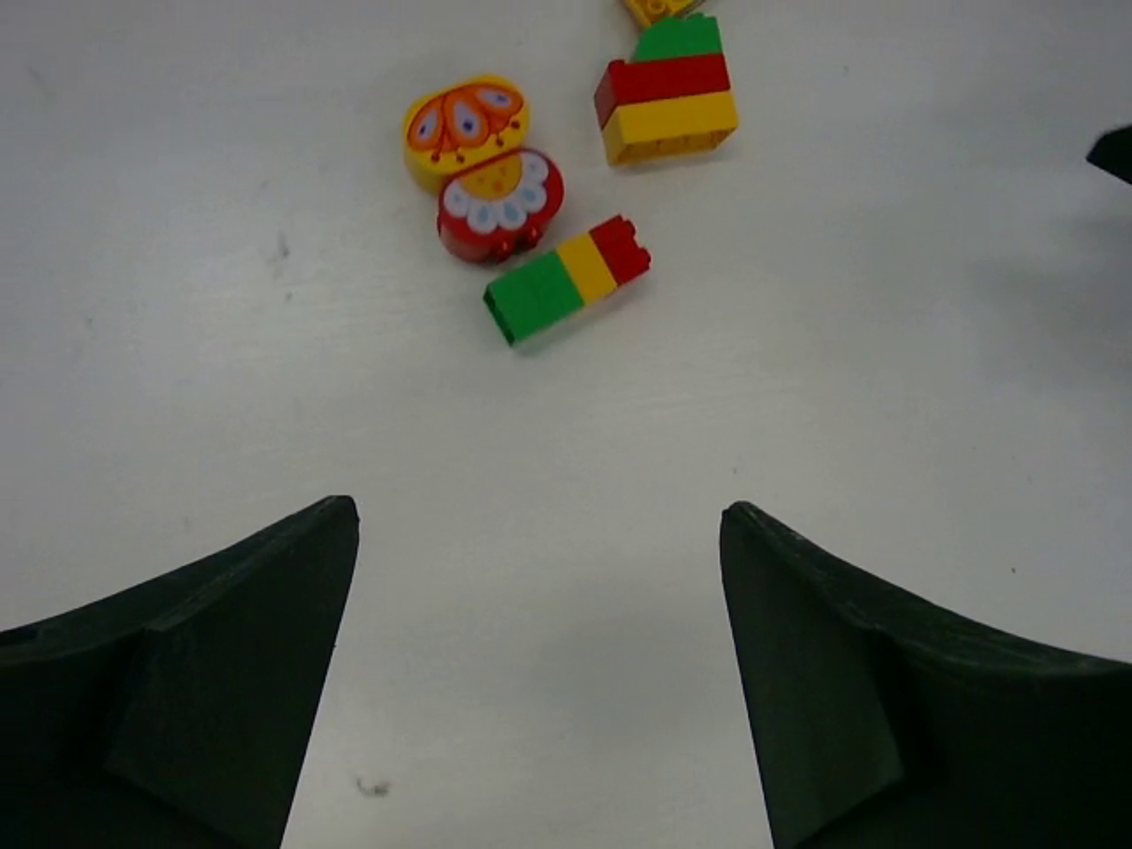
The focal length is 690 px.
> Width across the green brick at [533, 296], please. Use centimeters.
4.1 cm
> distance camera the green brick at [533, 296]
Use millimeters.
334 mm
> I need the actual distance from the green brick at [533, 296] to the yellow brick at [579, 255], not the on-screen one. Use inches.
1.2 in
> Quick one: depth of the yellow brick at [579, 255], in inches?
13.3 in
